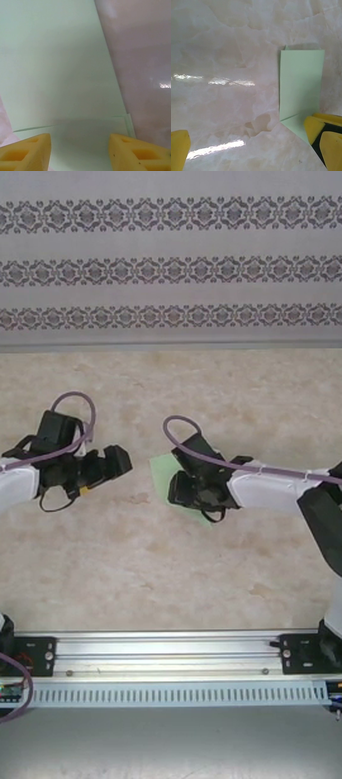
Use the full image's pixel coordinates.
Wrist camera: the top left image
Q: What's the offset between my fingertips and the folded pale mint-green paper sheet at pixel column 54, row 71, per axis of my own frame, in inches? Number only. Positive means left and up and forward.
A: [0.7, 1.5, 1.0]
